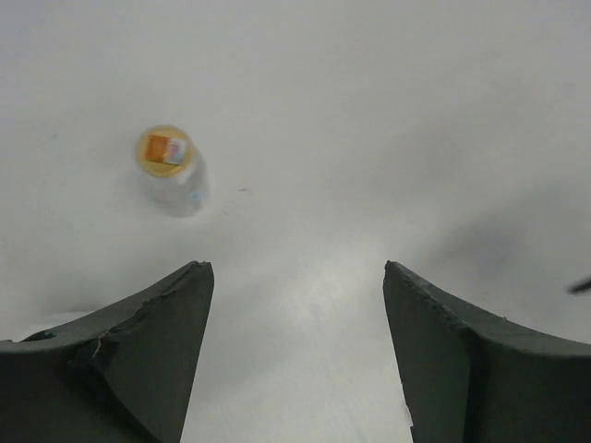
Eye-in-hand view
Q1. From the jaws, how far left or right is the lid?
[A] 9.2 cm to the right
[B] 9.2 cm to the left
A1. [B] 9.2 cm to the left

Q2. How much reach is still needed along the approach axis to get level with the lid?
[A] 11.3 cm
[B] 6.6 cm
A2. [A] 11.3 cm

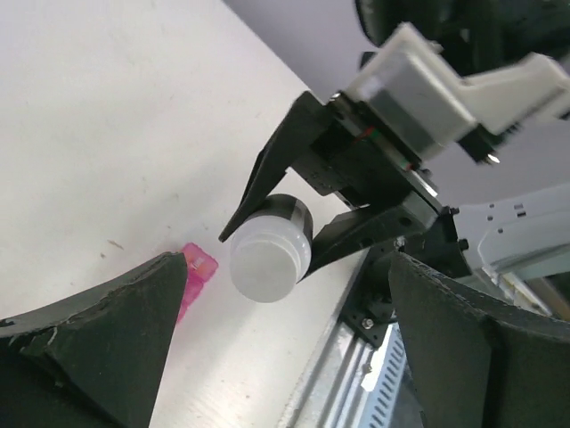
Q3. From the jaws, how far left or right is the bottle at <270, 250> in centimeters?
A3. 0.9 cm to the left.

Q4. How much reach is still needed along the approach axis to get level with the bottle at <270, 250>?
[A] 0.6 cm
[B] 1.2 cm
[C] 2.7 cm
A4. [C] 2.7 cm

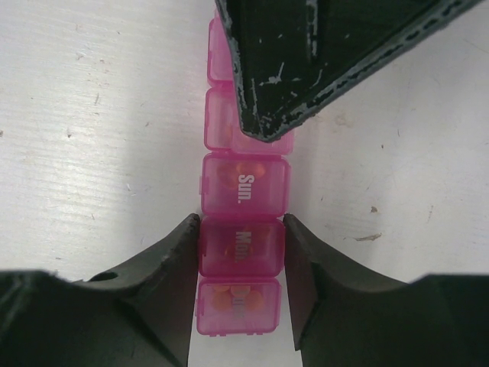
Q5. From the jaws, how far left or right is the pink pill organiser at <233, 306> in centimeters?
A5. 0.4 cm to the left.

